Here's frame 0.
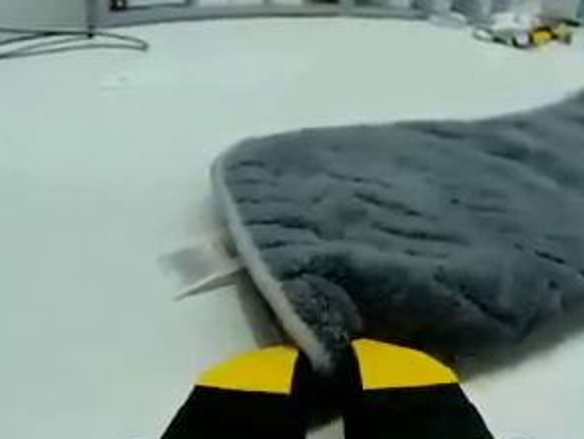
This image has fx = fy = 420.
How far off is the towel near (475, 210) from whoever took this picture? I'd say 167 mm.
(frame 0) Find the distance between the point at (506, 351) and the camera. Depth: 131 mm.
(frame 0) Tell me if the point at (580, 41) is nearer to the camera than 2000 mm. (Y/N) Y
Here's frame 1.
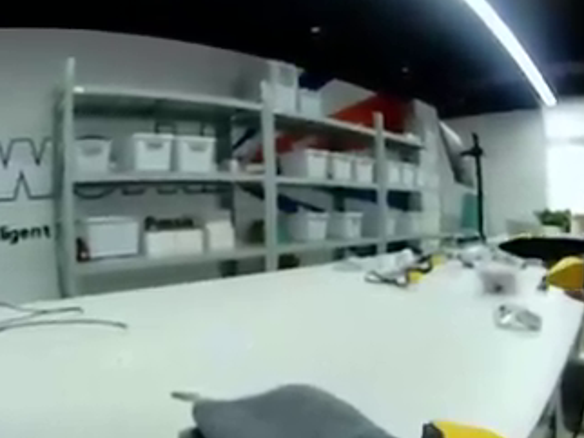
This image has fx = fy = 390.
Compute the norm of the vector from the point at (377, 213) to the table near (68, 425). Close to 4572 mm.
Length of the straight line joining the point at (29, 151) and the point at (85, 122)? Looks like 548 mm.
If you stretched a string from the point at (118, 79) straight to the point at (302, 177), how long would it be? Best guess: 2025 mm.
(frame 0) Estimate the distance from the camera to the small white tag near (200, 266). Estimated at 174 mm.
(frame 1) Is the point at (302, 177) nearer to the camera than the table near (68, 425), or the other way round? The nearer one is the table near (68, 425).
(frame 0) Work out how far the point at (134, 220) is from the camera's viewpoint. Depth: 201 mm.
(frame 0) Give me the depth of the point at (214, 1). I'd say 2247 mm.
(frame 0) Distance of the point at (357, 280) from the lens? It's roughly 130 mm from the lens.
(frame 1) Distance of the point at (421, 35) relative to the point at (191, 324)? Roughly 4353 mm in a straight line.
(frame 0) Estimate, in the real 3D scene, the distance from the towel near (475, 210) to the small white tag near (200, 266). 118 mm
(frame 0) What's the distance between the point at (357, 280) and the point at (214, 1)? 2534 mm
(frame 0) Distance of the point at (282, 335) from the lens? Depth: 143 mm.
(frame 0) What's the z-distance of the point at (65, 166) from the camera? Looks like 248 mm.
